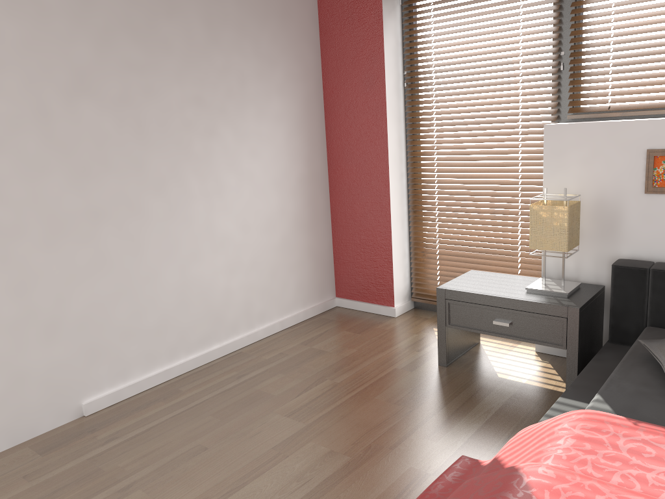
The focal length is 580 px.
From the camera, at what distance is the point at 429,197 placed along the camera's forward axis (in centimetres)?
368

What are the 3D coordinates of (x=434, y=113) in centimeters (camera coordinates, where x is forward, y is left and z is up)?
(361, -64, 85)

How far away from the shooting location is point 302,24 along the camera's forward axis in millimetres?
3616

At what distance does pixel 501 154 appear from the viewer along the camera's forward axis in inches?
133

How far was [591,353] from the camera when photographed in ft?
8.87

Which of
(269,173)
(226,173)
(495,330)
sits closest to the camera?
(495,330)

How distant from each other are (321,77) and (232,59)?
76cm

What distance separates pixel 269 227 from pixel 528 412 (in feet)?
6.01

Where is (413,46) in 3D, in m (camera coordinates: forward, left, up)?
(3.58, -0.50, 1.26)

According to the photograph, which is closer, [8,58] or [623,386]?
[623,386]

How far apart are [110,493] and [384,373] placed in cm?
140

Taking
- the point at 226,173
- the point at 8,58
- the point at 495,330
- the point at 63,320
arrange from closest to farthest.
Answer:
the point at 8,58 < the point at 63,320 < the point at 495,330 < the point at 226,173

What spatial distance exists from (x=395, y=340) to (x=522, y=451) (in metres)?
1.67

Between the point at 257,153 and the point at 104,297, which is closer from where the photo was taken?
the point at 104,297

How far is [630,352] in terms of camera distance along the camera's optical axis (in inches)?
90.1

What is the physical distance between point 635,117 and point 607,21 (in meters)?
0.49

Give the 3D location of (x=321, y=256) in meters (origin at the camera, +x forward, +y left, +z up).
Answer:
(3.96, 0.08, -0.05)

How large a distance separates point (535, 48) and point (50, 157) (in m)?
2.52

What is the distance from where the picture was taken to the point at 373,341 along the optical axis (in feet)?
11.2

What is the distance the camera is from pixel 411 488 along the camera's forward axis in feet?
6.63

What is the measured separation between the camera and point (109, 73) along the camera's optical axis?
2663 millimetres

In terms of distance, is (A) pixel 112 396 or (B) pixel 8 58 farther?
(A) pixel 112 396

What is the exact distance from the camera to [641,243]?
8.83 ft
